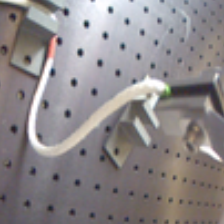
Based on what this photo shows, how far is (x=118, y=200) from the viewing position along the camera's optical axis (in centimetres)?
26.6

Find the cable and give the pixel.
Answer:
(94, 125)

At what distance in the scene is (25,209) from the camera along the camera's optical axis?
0.675 feet

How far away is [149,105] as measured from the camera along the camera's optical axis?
252 mm

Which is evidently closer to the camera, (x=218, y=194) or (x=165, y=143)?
(x=165, y=143)

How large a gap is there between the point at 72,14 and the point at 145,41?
0.10m

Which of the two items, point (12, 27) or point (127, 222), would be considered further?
point (127, 222)

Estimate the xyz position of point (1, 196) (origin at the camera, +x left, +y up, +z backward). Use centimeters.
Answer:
(11.0, -6.3, -20.9)

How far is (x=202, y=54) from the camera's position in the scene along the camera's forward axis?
1.160ft

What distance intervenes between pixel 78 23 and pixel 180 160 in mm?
204

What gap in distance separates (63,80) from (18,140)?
6.2 centimetres

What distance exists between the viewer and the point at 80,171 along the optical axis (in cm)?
23.9

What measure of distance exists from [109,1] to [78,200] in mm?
169

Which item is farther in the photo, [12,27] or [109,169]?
[109,169]

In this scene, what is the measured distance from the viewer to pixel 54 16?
21.0 cm

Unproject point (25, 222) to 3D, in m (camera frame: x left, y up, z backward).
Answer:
(0.083, -0.081, -0.206)

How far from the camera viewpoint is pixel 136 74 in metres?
0.28

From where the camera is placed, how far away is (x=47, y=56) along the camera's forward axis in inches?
8.32
